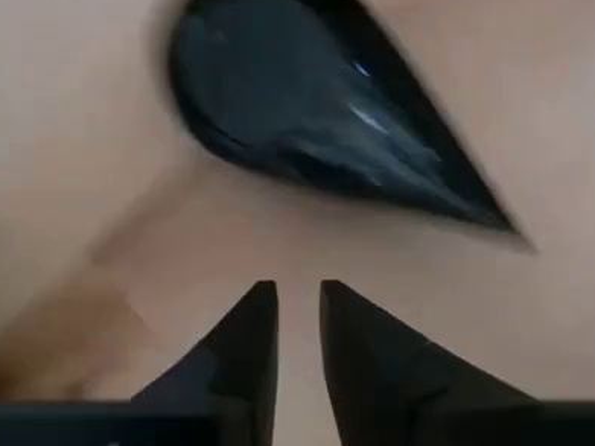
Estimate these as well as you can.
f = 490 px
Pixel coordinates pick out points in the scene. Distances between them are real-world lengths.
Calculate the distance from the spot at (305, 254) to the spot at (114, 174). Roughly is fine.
Looks like 6 centimetres.
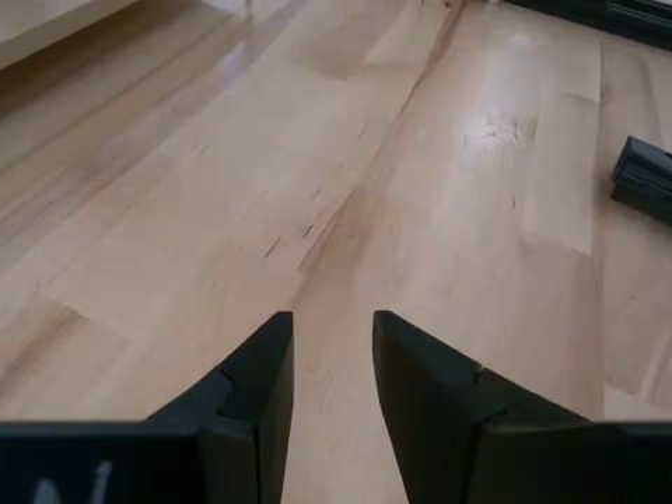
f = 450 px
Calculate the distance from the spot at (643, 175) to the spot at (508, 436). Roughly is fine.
Looks like 31 centimetres.
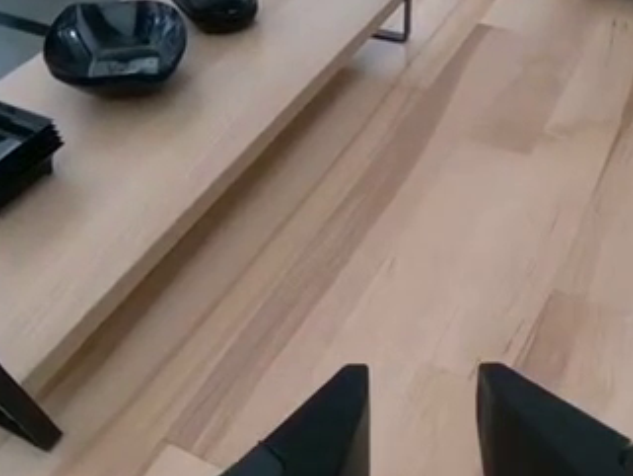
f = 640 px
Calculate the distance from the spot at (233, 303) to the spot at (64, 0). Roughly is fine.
Looks like 261 centimetres.
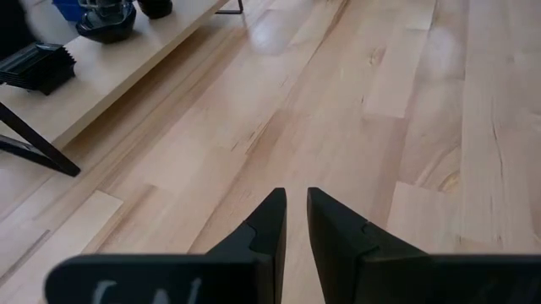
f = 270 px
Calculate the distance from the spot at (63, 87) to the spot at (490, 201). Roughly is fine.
Looks like 47 centimetres.
